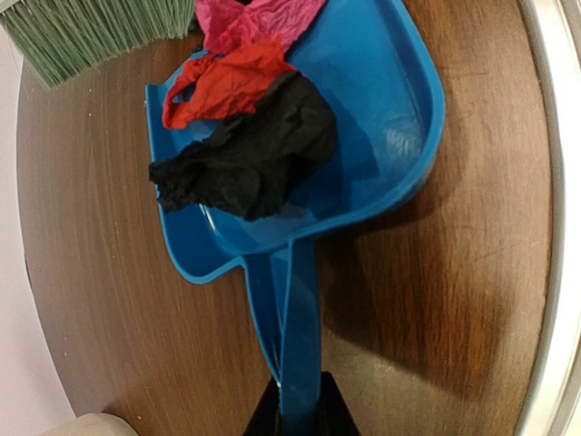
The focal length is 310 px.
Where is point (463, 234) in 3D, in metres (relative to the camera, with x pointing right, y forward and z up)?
(0.051, 0.086, -0.002)

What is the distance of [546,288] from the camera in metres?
0.073

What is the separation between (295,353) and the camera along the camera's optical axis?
0.072m

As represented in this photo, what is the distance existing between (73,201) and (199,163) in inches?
8.76

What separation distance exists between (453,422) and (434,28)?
14.3 centimetres

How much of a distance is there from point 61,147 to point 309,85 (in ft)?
0.953

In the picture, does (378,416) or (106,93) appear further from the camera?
(106,93)

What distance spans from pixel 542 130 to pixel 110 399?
1.403ft

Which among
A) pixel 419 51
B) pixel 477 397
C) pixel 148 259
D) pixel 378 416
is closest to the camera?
pixel 419 51

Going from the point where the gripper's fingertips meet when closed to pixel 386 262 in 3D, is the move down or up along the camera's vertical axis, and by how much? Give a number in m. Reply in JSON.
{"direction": "up", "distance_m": 0.041}

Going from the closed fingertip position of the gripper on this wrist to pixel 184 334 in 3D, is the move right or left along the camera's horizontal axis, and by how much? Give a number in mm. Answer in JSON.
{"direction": "left", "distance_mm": 67}

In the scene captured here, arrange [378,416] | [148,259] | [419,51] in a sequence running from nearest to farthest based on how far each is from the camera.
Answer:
[419,51] < [378,416] < [148,259]

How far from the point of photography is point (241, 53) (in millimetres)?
93

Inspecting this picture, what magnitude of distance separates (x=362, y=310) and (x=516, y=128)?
0.081 m

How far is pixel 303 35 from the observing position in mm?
99

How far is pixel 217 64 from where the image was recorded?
0.093m

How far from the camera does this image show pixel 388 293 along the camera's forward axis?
10.1 centimetres

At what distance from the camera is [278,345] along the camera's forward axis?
0.083m

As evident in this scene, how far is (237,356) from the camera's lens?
0.143 m

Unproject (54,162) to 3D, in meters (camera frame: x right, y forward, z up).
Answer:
(-0.262, 0.253, 0.070)

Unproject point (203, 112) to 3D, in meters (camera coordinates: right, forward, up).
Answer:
(-0.033, 0.100, 0.041)

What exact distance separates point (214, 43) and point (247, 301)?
0.359ft

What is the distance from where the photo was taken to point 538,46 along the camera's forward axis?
6.3 cm

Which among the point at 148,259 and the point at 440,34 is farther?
the point at 148,259

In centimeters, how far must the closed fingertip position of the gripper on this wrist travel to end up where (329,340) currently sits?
2.6

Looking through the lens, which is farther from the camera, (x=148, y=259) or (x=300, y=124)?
(x=148, y=259)

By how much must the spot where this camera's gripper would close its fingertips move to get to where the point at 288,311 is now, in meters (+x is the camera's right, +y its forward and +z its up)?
(-0.004, -0.018, 0.032)
